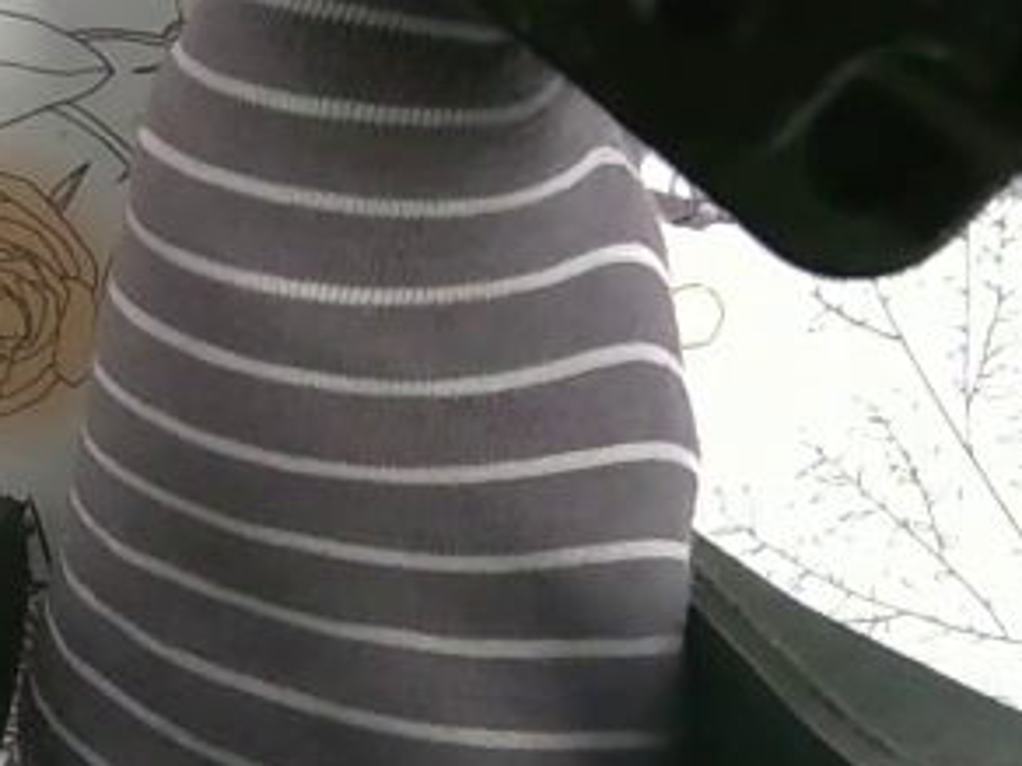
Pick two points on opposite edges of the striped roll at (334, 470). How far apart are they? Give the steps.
Actual size ≈ 5.0 cm
Opposite edges: (77, 465), (693, 479)
Apparent size = √((693 - 77)² + (479 - 465)²) = 616 px
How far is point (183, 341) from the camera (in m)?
0.103
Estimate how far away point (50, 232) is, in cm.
14.5
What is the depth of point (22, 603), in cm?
14.6
